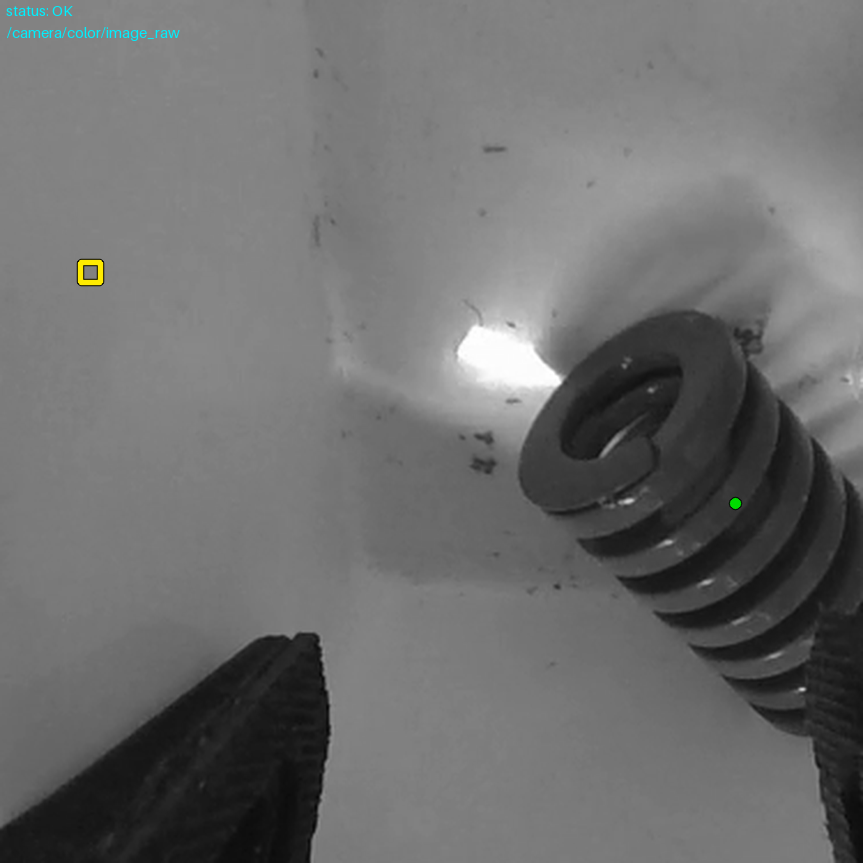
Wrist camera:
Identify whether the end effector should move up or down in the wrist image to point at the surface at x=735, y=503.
To face the surface at x=735, y=503 head-on, the arm should shift in its camera frame up.
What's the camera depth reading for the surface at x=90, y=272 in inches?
The surface at x=90, y=272 sits 2.7 in from the camera.
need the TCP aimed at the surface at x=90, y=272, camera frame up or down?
Going by the hand-eye camera, the hand must shift toward the surface at x=90, y=272 up.
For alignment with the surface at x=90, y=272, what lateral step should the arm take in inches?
The TCP must translate sideways to align with the surface at x=90, y=272, by 1.4 in left.
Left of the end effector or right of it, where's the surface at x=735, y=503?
In the photo, the surface at x=735, y=503 is found to the right of the gripper.
